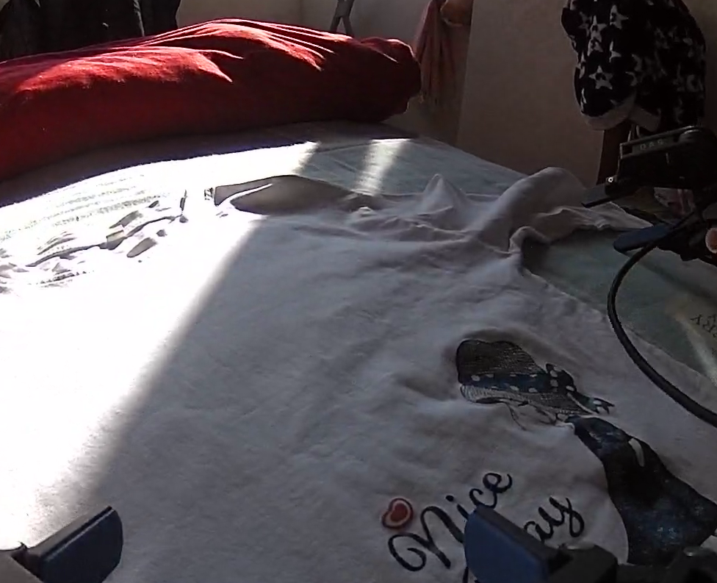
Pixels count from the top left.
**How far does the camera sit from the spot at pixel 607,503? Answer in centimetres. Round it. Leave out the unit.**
19

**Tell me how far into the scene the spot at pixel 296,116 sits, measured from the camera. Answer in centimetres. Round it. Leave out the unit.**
78

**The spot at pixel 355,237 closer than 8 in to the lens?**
No.

